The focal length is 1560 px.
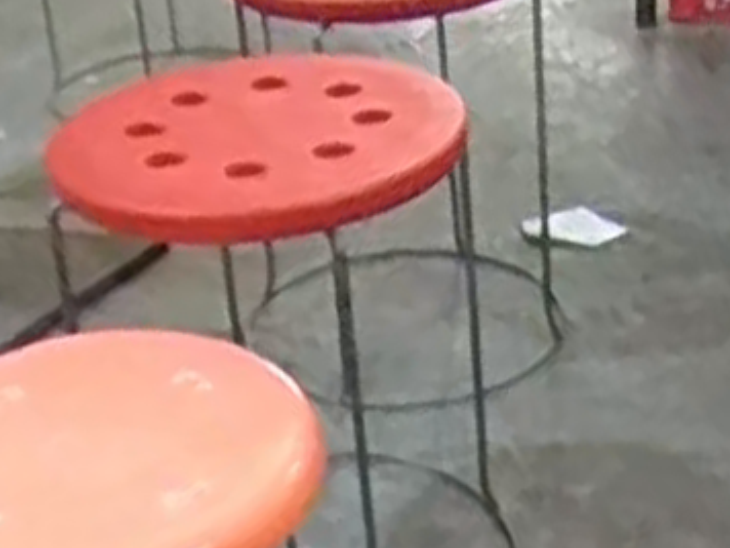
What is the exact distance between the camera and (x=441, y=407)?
5.203 ft

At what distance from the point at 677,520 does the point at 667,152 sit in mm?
879

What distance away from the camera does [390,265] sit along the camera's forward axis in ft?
5.933

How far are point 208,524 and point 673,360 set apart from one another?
2.755ft

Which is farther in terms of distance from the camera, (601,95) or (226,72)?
(601,95)

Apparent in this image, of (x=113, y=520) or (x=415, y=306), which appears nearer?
(x=113, y=520)

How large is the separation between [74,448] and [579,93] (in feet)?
5.165

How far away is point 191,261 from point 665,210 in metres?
0.600

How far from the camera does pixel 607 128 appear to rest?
2.322m

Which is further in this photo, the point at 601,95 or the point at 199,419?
the point at 601,95

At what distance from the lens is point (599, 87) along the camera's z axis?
96.45 inches

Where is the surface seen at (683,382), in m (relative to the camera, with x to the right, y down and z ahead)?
(0.329, 0.112, 1.598)

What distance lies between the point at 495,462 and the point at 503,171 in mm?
786

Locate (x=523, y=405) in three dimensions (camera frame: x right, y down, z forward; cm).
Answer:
(16.1, 13.3, 157.7)

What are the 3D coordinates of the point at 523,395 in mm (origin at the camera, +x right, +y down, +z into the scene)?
(162, 124, 1589)

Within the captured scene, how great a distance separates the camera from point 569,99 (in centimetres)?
238.6

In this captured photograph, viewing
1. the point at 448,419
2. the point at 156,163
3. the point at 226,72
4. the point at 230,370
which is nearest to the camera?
the point at 230,370

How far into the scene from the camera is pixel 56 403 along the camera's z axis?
3.341 ft

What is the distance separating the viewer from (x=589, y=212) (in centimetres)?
192.8

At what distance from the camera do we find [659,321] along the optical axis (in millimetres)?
1706

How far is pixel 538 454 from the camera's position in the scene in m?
1.495

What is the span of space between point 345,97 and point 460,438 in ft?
1.497

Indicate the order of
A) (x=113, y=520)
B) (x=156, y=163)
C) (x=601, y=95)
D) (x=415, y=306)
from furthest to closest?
(x=601, y=95) > (x=415, y=306) > (x=156, y=163) > (x=113, y=520)
